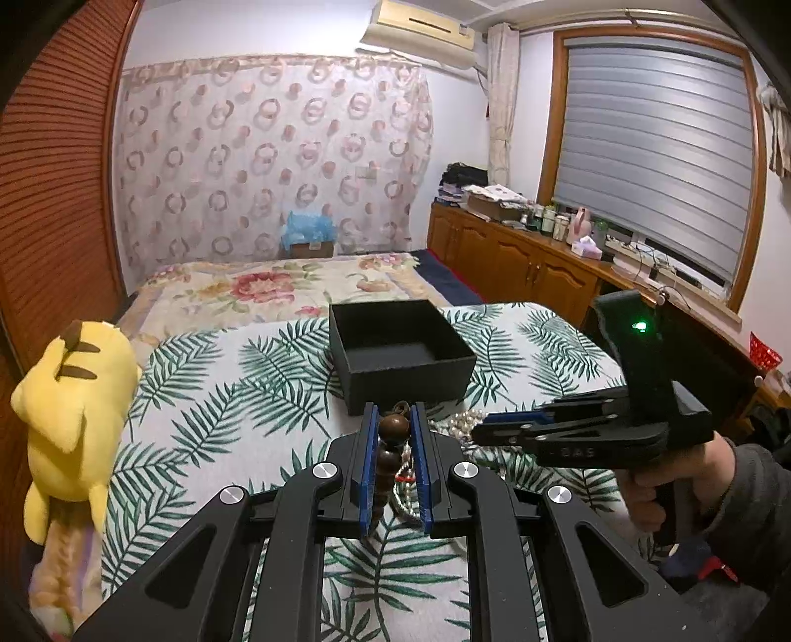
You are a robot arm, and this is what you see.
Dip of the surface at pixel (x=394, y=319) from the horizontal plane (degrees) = 78
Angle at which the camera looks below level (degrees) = 30
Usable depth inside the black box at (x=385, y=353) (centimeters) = 5.5
